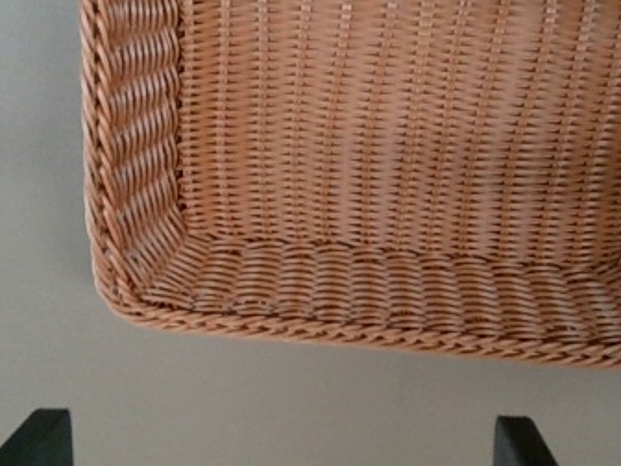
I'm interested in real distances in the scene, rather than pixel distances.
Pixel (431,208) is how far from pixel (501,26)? 0.114 m
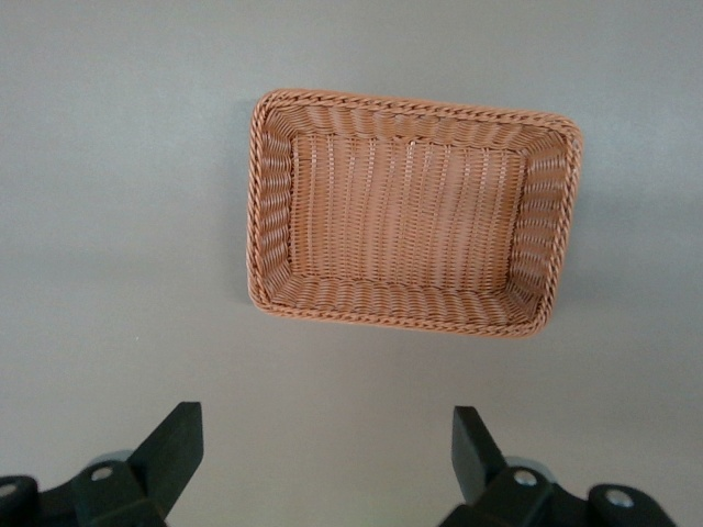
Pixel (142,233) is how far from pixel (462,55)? 0.437 m
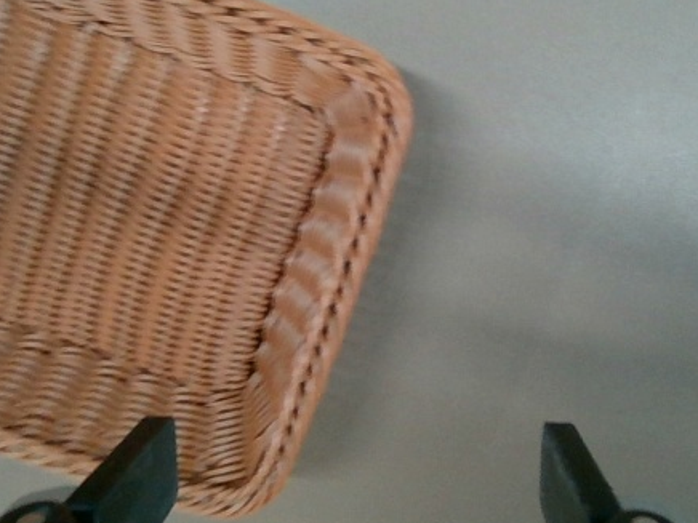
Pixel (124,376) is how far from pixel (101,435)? 0.037 m
